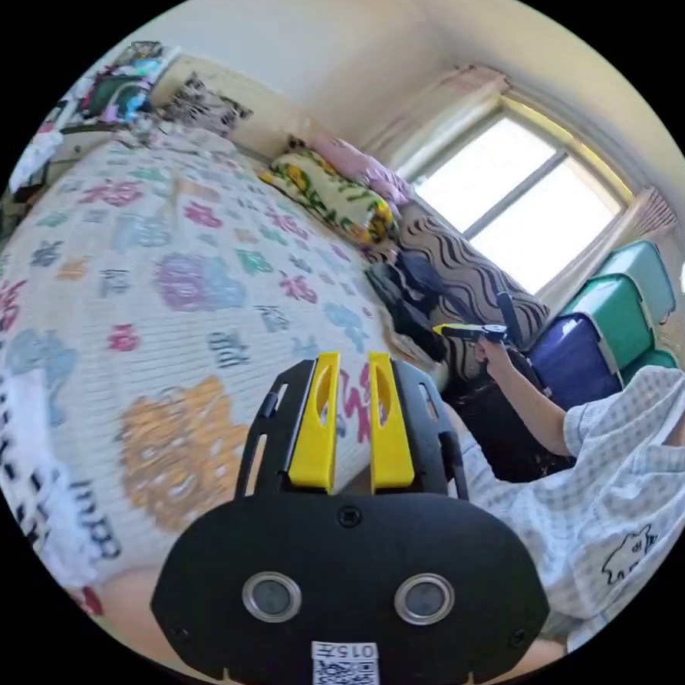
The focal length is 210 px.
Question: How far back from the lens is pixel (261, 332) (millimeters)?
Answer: 418 mm

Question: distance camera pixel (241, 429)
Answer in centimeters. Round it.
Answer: 28 cm

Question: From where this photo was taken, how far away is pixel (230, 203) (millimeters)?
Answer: 660 mm

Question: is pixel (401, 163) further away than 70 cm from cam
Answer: Yes

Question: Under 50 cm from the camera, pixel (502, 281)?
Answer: No

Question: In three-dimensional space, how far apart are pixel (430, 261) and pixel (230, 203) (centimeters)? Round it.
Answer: 113 cm

